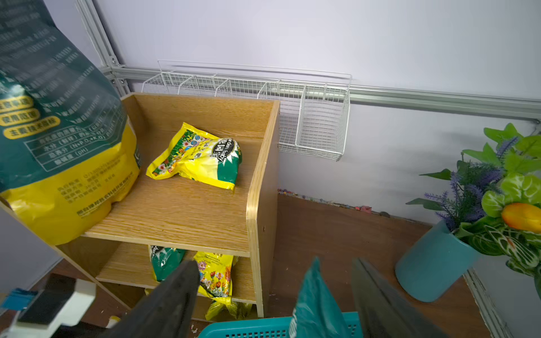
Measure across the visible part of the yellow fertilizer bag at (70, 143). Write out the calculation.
True size ≈ 24.1 cm
Endpoints: (70, 42), (70, 240)
Size in pixels = 240 - 42 = 198 px
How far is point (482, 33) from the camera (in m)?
0.378
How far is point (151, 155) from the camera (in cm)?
37.2
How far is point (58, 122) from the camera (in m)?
0.198
